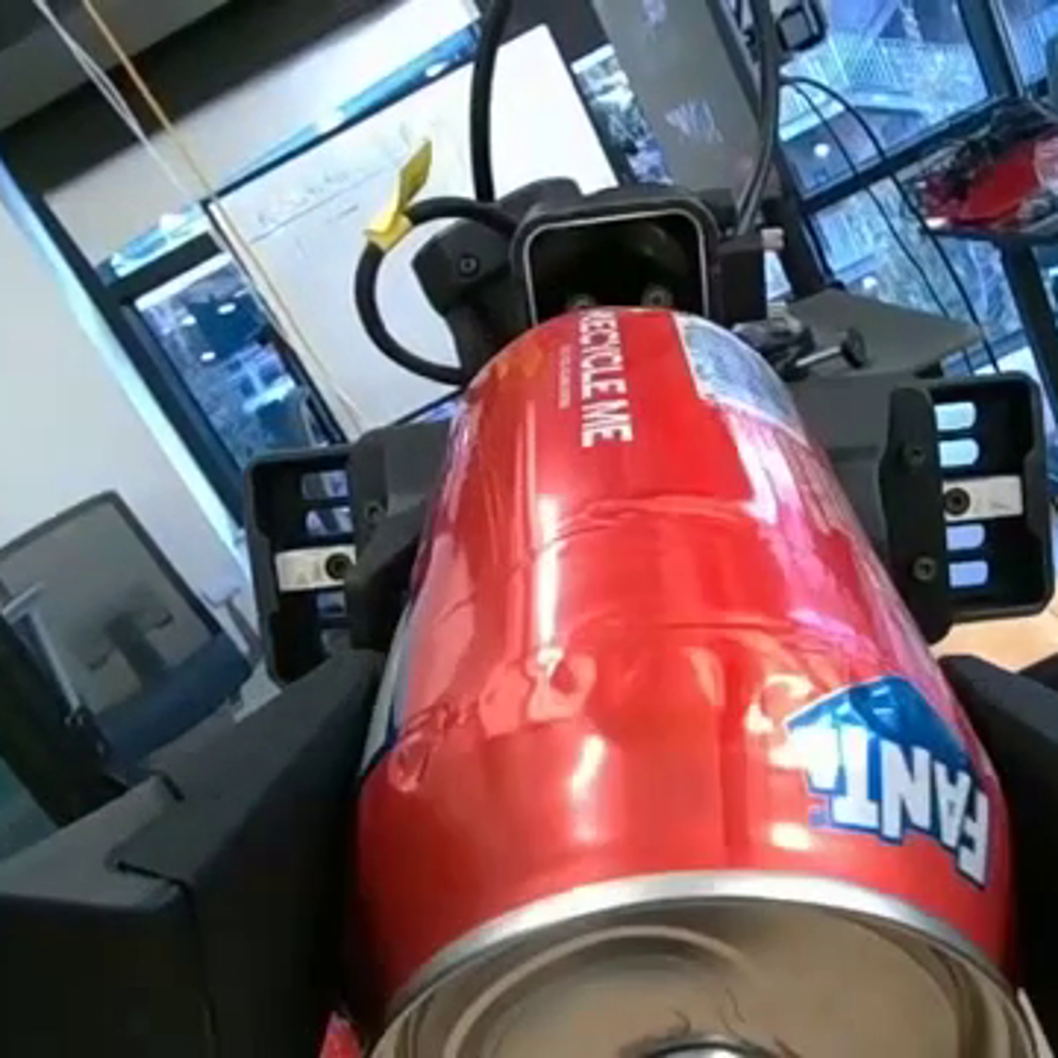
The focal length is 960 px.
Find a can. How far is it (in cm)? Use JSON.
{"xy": [686, 836], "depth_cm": 6.7}
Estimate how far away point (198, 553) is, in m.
3.375
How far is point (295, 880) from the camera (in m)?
0.079
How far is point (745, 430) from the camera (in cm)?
11.2
